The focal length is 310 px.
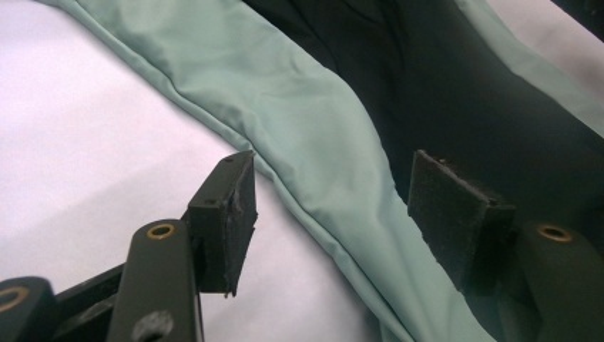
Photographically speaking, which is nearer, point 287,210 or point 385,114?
point 287,210

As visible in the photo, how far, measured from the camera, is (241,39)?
0.579ft

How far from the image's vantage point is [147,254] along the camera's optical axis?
60 millimetres

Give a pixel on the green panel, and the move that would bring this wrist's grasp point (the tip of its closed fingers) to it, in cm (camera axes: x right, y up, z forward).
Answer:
(314, 143), offset (-0.4, 1.6, 4.7)

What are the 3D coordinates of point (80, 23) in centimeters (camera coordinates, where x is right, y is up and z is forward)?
(-12.4, 8.3, 17.1)

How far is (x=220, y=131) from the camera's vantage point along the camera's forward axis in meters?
0.162

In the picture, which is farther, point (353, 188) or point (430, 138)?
point (430, 138)

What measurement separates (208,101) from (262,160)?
0.042 meters

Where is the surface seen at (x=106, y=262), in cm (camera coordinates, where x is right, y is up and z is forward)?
(-8.1, -3.8, 12.6)

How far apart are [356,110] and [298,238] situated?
0.073 metres

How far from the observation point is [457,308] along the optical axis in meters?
0.157

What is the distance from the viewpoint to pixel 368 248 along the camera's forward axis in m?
0.136

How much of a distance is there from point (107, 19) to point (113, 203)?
10.1 cm

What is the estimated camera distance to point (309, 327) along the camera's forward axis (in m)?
0.140

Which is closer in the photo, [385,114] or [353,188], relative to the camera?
[353,188]

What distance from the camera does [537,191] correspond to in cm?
21.5

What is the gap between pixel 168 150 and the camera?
0.509 feet

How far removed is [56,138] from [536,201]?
28.5 cm
